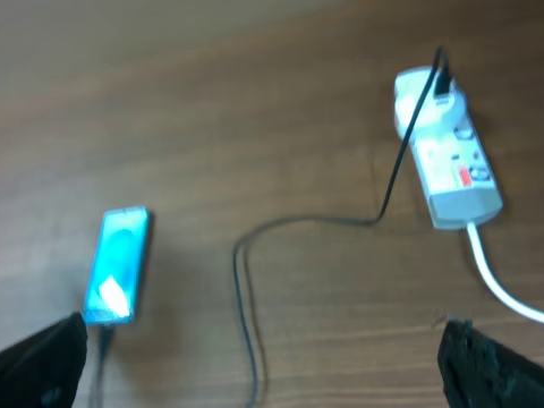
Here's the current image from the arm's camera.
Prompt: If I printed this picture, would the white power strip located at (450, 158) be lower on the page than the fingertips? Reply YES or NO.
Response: NO.

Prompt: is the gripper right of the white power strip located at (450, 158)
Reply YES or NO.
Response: NO.

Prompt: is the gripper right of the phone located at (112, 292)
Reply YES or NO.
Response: YES.

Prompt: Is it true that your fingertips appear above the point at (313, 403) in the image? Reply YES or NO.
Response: YES.

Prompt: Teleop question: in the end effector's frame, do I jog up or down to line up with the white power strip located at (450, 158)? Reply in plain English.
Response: In the gripper's frame, pointing straight at the white power strip located at (450, 158) requires the gripper to move down.

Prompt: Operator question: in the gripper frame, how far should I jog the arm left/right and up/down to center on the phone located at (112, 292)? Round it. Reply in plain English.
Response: The alignment correction needed for the phone located at (112, 292) in the gripper's own frame is 18 centimetres left and 21 centimetres down.

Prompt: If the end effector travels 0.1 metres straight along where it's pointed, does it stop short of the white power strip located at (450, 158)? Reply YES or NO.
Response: YES.

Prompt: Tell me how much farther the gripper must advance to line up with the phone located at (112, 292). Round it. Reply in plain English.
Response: The forward offset of the phone located at (112, 292) from the gripper's fingertips along the gripper's axis is 28 centimetres.

